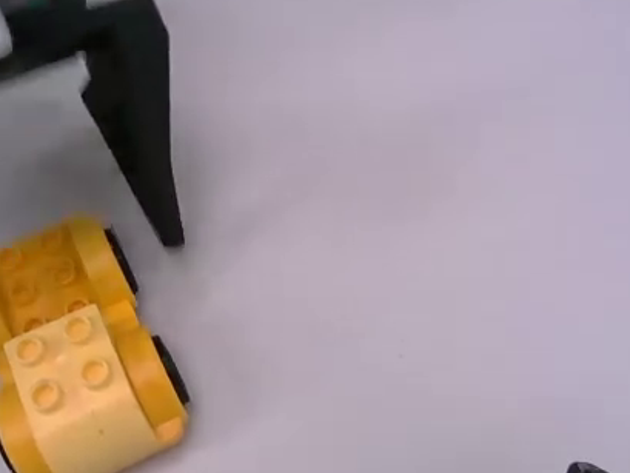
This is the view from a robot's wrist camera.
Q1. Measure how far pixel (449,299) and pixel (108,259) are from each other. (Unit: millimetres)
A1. 130mm

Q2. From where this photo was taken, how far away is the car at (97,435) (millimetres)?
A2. 178mm

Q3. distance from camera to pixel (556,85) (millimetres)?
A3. 298mm

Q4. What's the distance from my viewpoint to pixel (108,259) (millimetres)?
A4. 209mm

